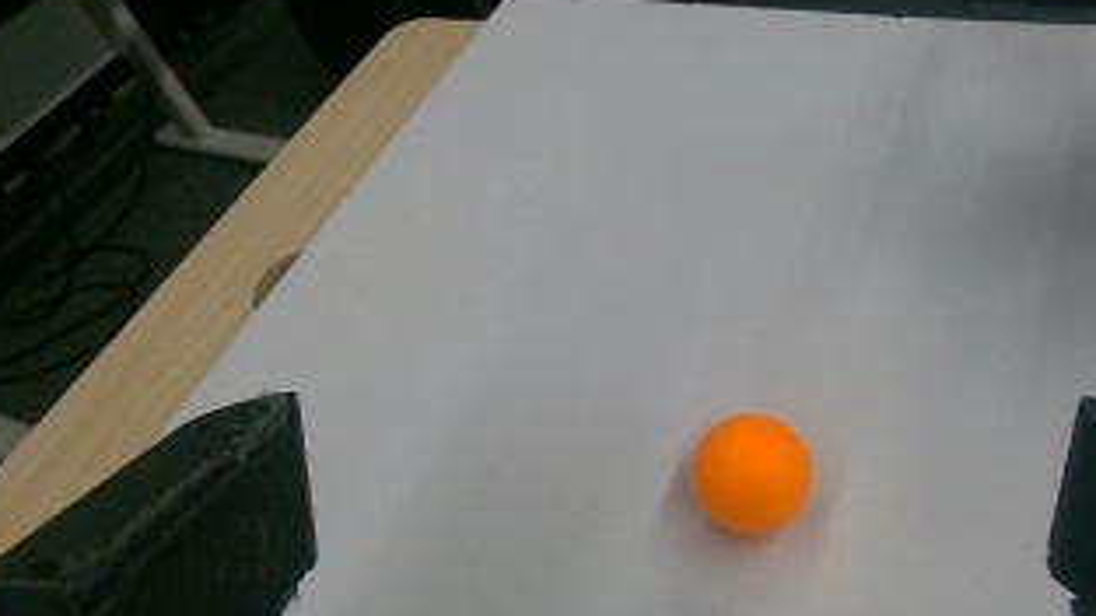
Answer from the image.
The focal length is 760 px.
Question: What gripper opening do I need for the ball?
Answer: Roughly 1.6 inches.

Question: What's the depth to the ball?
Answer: Roughly 9.5 inches.

